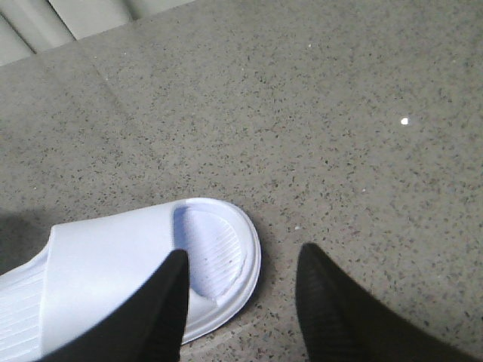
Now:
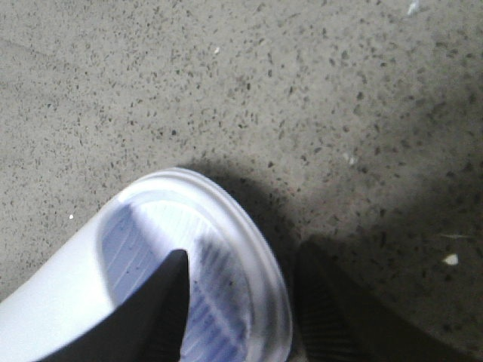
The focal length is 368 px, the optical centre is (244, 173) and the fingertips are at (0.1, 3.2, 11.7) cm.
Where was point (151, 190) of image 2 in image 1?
[206, 204]
